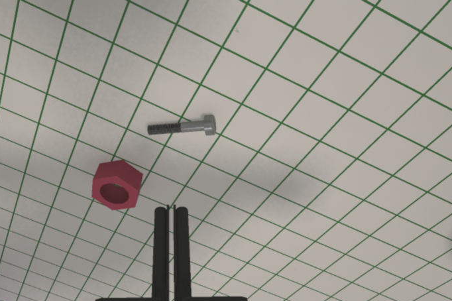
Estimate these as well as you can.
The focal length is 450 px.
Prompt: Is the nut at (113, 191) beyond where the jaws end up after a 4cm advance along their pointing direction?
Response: Yes.

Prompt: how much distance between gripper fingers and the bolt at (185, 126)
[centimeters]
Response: 5.4cm.

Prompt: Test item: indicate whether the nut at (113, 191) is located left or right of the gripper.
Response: Left.

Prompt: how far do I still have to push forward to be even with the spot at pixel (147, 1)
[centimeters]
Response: 5.9cm.

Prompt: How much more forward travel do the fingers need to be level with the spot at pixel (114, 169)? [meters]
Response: 0.059m.

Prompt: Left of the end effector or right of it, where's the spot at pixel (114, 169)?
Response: Left.

